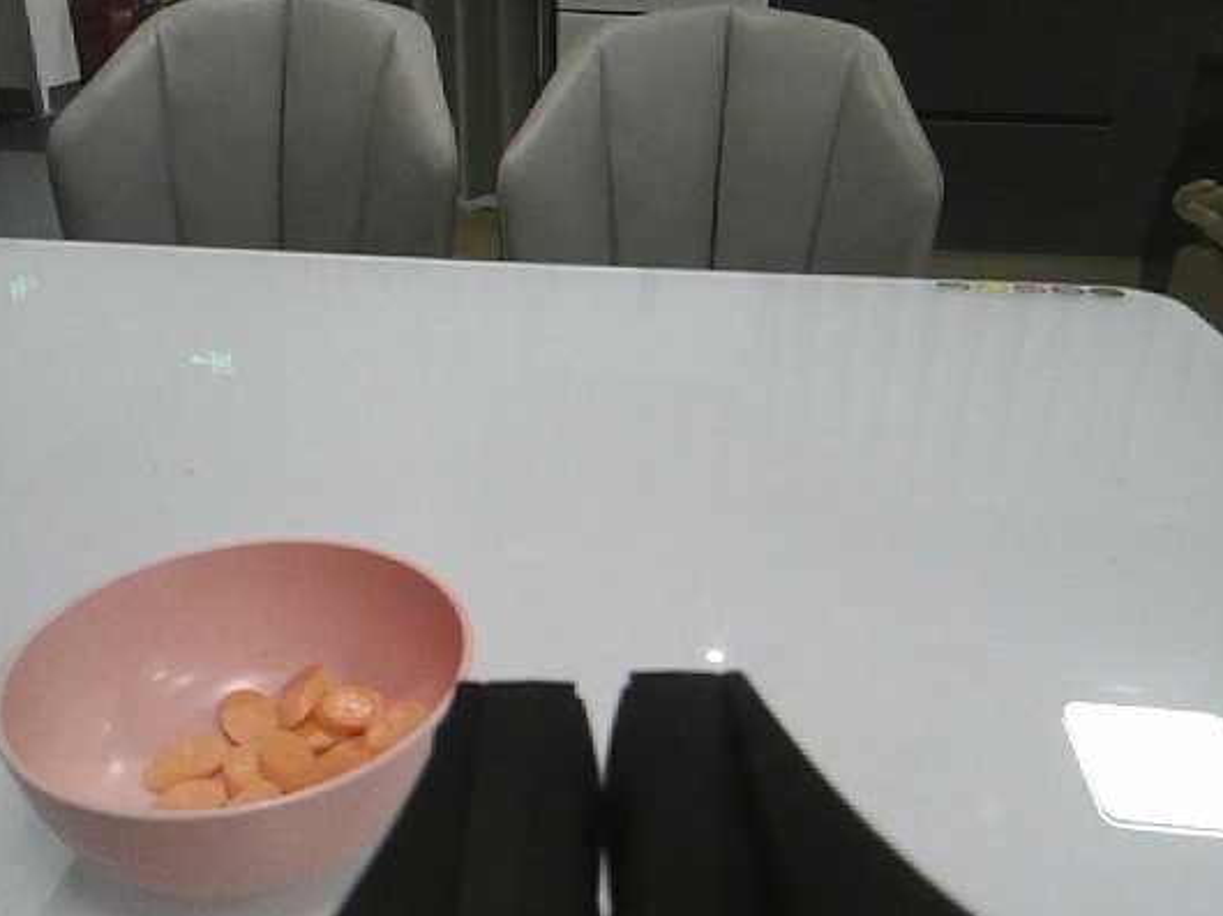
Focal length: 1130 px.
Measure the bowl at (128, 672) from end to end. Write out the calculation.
Actual size ≈ 12.5 cm
Edge pixels: (24, 789), (469, 641)
Size in pixels = sqrt((469 - 24)^2 + (789 - 641)^2) = 469 px
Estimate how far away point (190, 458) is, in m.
0.586
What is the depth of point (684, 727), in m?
0.107
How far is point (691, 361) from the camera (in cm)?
71.7
